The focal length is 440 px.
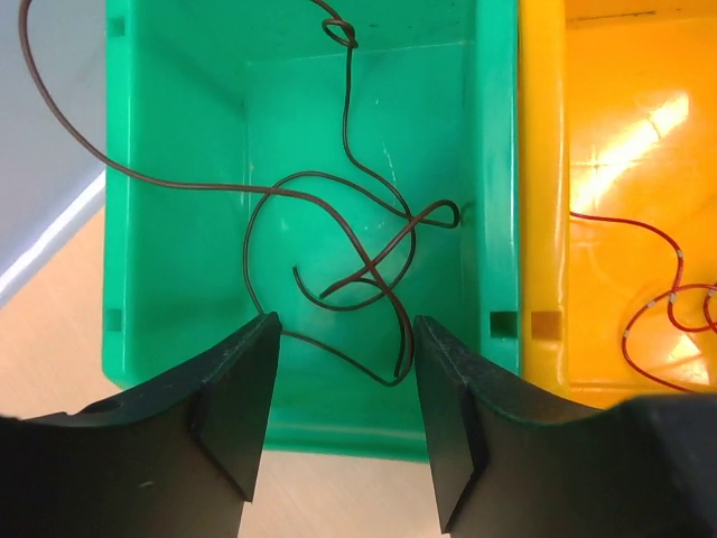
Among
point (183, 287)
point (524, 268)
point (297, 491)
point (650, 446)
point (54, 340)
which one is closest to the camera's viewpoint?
point (650, 446)

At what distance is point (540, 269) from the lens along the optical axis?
0.347 feet

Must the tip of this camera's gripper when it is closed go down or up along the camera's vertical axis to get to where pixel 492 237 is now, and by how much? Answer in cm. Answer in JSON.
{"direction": "up", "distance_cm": 2.6}

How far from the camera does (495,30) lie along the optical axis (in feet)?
0.354

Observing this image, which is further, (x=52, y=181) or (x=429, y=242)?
(x=52, y=181)

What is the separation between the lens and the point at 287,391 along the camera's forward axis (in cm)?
17.9

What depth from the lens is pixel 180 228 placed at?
157 mm

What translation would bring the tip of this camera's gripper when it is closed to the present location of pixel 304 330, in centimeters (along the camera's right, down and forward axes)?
(-2.0, 0.8, 4.6)

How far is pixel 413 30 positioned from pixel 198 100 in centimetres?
8.9

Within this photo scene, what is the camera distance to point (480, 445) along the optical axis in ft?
0.232

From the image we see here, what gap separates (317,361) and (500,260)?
110mm

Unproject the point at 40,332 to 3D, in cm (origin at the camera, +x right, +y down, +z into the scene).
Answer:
(-17.0, 3.0, 23.0)

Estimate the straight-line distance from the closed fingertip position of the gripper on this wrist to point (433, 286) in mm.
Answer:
51

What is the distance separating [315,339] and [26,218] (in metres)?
0.160

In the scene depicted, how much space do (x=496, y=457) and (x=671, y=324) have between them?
0.473 feet

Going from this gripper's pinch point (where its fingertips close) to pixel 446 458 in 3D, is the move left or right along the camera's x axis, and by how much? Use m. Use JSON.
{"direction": "right", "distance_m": 0.025}

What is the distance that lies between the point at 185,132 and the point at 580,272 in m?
0.160

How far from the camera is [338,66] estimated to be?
19.1 centimetres

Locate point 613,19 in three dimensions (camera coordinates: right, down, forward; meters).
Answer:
(0.094, -0.096, 0.163)

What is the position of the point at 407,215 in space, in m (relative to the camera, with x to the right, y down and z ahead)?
(0.019, -0.025, 0.185)

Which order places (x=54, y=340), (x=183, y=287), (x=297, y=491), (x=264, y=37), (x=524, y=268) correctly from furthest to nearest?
(x=54, y=340), (x=297, y=491), (x=264, y=37), (x=183, y=287), (x=524, y=268)

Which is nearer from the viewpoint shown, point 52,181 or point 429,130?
point 429,130

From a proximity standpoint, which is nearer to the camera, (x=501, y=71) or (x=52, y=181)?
(x=501, y=71)

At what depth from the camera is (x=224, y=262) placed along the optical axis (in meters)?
0.184

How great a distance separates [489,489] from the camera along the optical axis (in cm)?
6.7

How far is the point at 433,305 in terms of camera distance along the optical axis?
0.185m

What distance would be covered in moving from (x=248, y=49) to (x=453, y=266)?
12.7cm
